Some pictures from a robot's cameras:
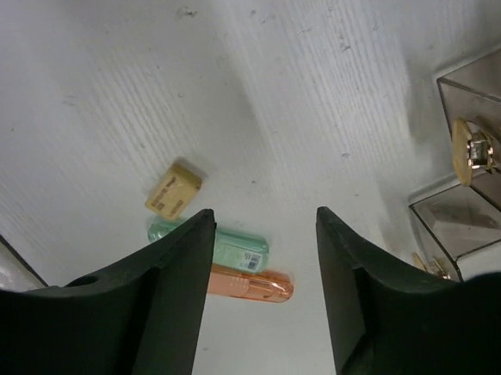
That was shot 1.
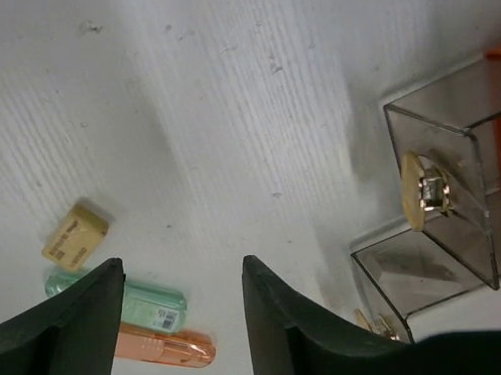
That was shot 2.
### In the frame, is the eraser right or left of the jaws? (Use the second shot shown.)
Left

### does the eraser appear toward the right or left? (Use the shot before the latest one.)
Left

